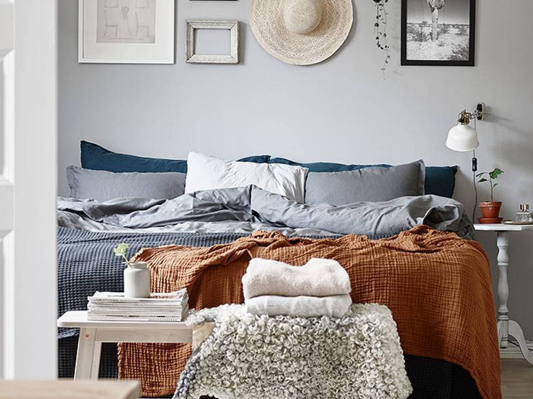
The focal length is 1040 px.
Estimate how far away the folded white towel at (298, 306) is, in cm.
354.7
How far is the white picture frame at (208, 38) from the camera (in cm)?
582.8
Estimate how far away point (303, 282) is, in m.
3.59
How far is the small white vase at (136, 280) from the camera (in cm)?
364.6
